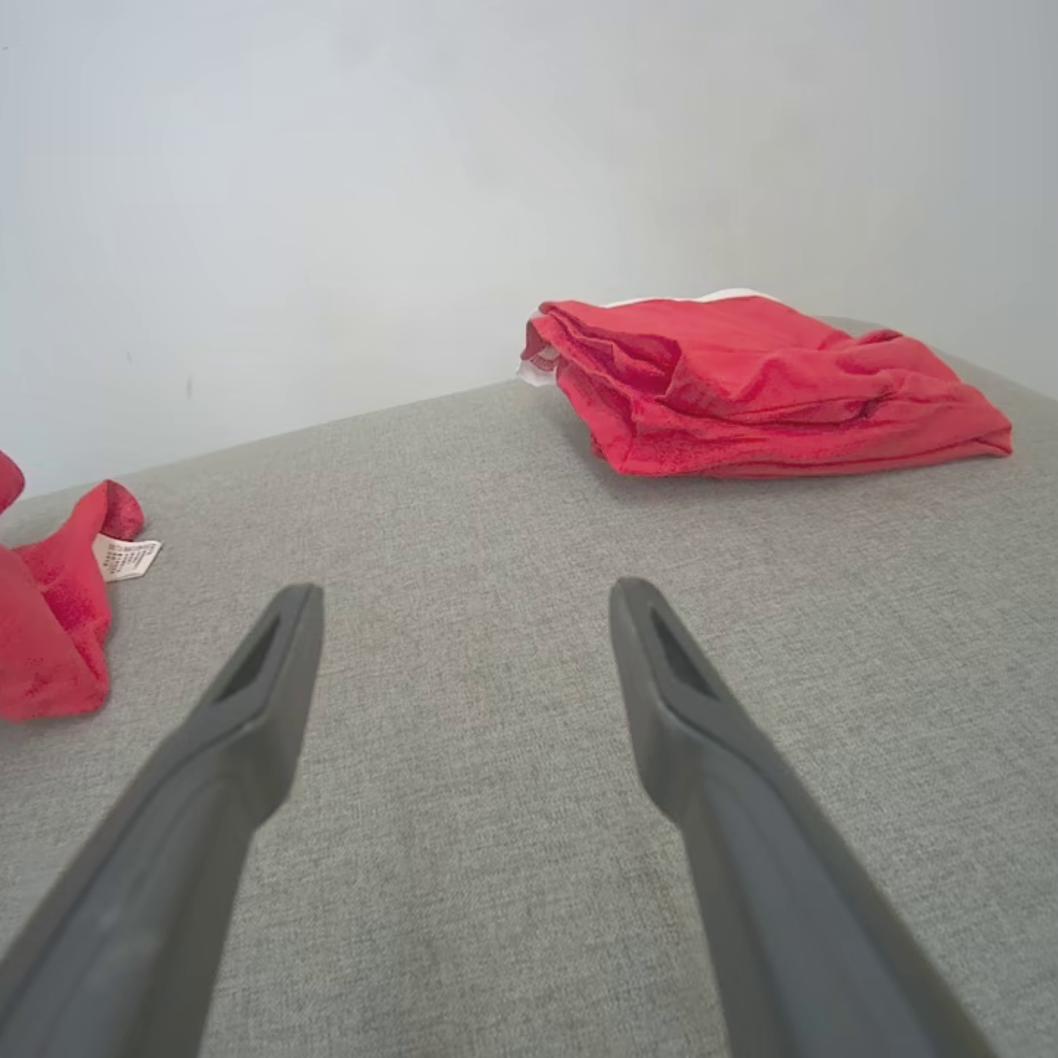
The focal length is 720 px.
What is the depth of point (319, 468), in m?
0.38
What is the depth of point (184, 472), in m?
0.41
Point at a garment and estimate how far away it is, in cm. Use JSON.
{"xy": [722, 387], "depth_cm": 25.7}
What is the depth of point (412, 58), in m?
0.48
